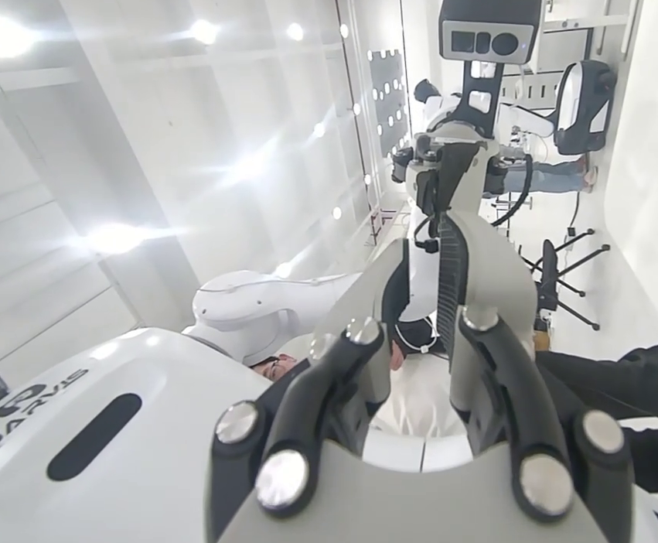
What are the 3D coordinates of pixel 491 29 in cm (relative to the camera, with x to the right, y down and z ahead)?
(10.8, -16.3, 19.7)

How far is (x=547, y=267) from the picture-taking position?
2361mm

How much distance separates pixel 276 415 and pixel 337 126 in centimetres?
691.4

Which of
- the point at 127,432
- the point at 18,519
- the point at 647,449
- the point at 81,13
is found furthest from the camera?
the point at 81,13

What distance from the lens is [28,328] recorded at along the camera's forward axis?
14.202 feet

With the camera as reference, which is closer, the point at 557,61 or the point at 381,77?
the point at 557,61

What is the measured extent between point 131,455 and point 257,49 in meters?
5.862

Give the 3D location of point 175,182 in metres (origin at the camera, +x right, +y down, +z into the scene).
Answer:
(-1.736, -1.109, 4.645)

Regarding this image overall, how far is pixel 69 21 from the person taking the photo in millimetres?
3819

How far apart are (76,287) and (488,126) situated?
5.032m

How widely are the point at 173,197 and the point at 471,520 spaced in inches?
198.01

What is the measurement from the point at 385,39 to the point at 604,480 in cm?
747.4

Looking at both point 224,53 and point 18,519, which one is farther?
point 224,53

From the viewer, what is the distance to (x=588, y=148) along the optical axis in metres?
2.157

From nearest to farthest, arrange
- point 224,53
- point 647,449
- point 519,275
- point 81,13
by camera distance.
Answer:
point 519,275 → point 647,449 → point 81,13 → point 224,53

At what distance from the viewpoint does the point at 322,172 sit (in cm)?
628.8

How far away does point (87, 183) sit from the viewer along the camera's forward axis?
14.160ft

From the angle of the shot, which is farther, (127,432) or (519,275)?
(127,432)

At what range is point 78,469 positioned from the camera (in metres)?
0.345

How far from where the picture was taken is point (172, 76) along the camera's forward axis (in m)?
4.416

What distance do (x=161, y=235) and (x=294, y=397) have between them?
508.3 centimetres

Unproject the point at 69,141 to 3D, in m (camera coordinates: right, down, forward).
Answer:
(-2.463, -1.340, 4.122)

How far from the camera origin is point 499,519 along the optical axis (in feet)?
0.179
